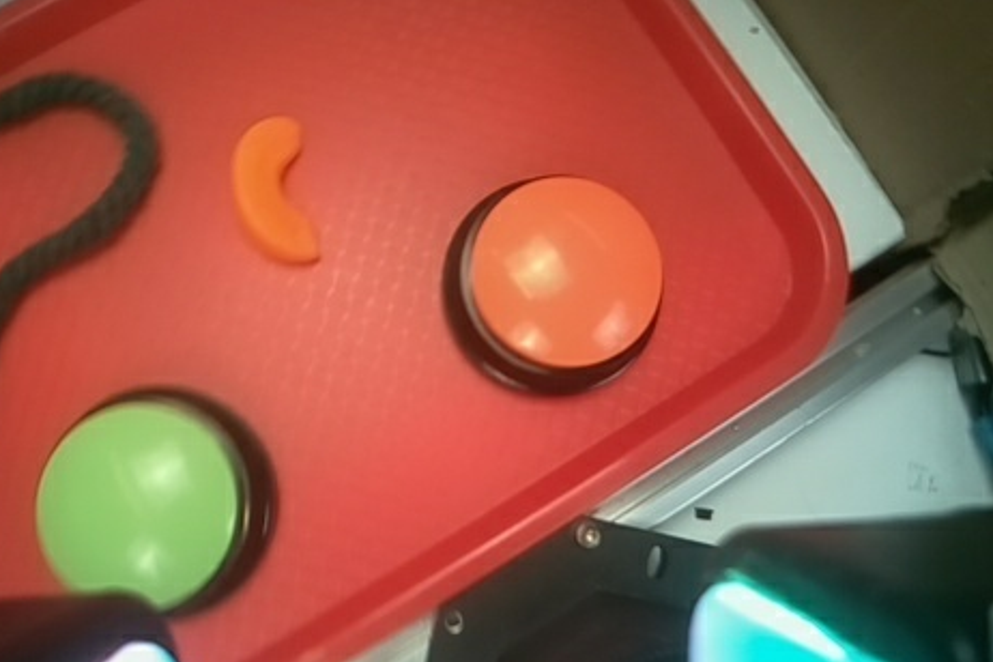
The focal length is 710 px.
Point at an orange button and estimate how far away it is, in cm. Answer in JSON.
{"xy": [562, 278], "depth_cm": 25.0}
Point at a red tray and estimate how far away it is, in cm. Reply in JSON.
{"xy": [467, 26], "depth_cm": 29.8}
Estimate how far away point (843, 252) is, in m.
0.279
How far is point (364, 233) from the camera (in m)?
0.282
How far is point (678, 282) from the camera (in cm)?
28.8
